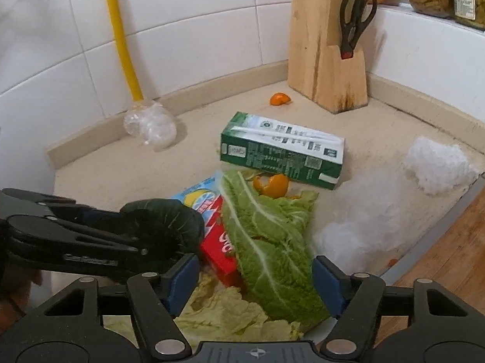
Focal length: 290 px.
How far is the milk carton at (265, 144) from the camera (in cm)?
29.5
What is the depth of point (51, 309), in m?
0.064
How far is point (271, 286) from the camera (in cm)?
18.6
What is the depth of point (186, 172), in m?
0.360
